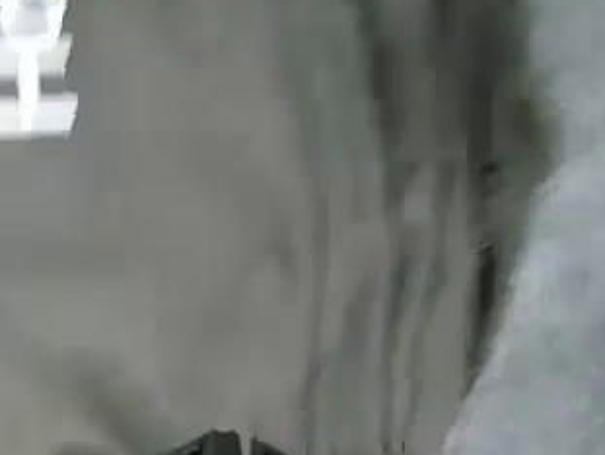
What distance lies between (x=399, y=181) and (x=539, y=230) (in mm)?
39

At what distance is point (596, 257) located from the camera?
22.9 cm

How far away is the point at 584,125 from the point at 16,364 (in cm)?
16.1

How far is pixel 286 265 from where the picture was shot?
23.0 cm

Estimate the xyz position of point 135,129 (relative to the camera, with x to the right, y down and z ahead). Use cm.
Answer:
(-4.2, -2.5, 22.6)

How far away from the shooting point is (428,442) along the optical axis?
238 millimetres

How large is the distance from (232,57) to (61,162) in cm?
5.1

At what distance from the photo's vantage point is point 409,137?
22.5cm

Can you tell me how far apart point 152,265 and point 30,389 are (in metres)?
0.049

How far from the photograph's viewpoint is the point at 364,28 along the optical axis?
0.728 ft

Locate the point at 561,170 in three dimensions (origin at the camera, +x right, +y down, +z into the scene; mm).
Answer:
(66, -14, 226)

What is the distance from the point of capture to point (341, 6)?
221mm

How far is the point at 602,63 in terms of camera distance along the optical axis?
0.223m

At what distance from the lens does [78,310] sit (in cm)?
23.2

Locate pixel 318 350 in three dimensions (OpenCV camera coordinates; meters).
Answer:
(0.004, 0.033, 0.234)

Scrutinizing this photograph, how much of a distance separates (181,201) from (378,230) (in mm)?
51

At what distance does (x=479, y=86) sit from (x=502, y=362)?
0.238 feet

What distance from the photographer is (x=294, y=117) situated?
225mm
